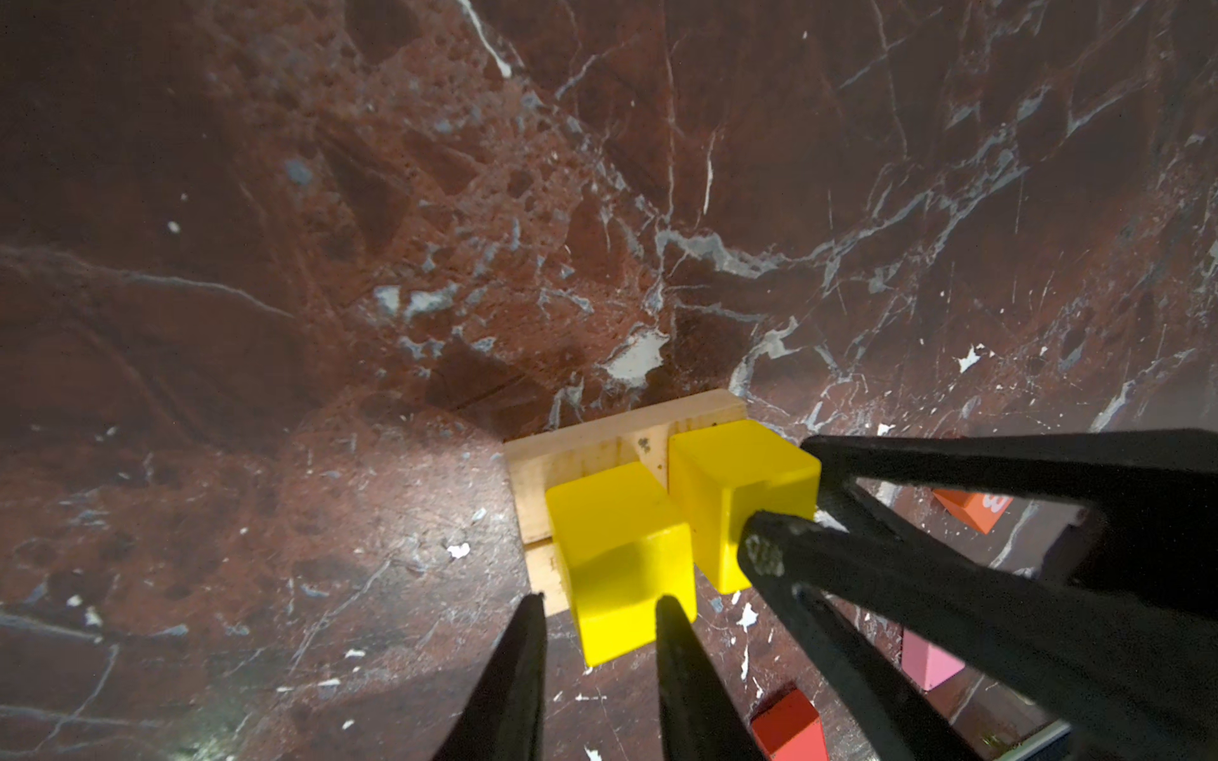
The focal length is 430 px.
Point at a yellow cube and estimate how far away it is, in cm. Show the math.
Location: (623, 553)
Opposite edges: (562, 579), (690, 541)
Size in the image = √((690 − 562)² + (579 − 541)²) = 134 px
Real size ≈ 3.1 cm
Depth = focal length × real size / size in the image = 430 × 3.1 / 134 = 9.9 cm
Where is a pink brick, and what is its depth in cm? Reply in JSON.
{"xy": [928, 664], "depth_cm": 21.9}
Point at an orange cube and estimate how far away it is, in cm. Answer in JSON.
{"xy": [979, 511], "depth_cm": 19.4}
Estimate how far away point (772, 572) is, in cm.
9.5
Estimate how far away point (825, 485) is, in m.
0.123
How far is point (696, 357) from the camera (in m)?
0.142
